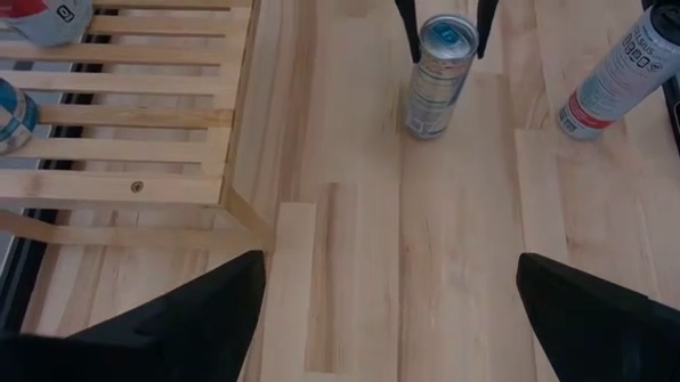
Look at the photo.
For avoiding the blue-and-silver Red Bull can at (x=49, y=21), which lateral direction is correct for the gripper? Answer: right
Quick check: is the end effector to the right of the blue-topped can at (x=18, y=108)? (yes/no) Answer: yes
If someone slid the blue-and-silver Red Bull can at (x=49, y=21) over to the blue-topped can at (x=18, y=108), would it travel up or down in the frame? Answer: down
